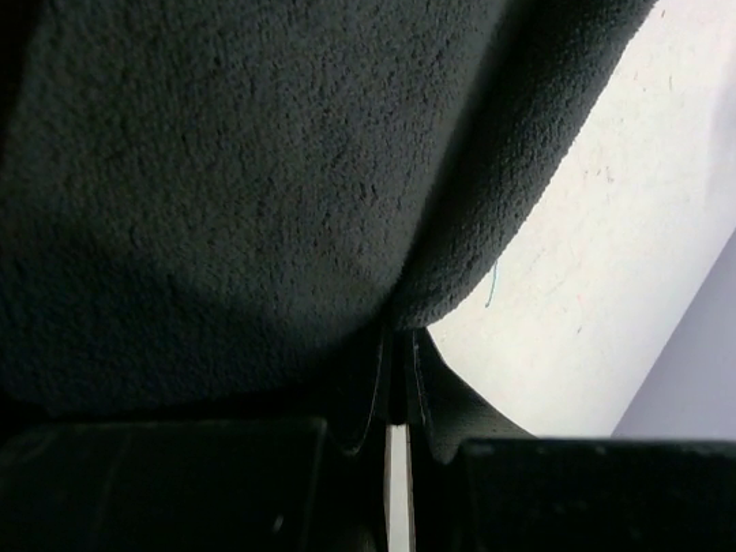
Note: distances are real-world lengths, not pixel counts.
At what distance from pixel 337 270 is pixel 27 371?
5.5 cm

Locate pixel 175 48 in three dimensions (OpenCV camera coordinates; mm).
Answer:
(-22, -27, 64)

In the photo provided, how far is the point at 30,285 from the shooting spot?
2.55 inches

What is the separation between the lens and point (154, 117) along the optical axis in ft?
0.216

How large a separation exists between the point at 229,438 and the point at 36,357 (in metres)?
0.048

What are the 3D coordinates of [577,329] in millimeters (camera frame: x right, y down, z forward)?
(124, 31, 310)

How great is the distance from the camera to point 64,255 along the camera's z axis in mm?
66

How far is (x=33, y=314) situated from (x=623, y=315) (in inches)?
15.08

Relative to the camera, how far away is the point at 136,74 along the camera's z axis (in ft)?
0.203

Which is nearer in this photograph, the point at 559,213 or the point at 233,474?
the point at 233,474

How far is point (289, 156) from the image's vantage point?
8.5cm

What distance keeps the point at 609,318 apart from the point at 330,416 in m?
0.321

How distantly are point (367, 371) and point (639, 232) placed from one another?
0.274m

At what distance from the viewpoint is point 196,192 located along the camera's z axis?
7.6 cm

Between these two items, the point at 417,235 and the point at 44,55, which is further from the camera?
the point at 417,235

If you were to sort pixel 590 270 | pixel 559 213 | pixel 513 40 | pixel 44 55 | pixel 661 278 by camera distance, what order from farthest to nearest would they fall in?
pixel 661 278
pixel 590 270
pixel 559 213
pixel 513 40
pixel 44 55

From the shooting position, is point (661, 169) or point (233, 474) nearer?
point (233, 474)

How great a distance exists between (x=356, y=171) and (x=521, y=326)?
170 millimetres

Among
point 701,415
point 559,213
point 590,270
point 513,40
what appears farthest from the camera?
point 701,415

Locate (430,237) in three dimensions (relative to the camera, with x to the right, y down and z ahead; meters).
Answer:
(0.015, -0.009, 0.127)

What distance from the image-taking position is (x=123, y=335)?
0.078 meters

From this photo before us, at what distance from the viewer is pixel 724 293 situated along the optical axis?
604mm

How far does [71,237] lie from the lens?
6.6 centimetres
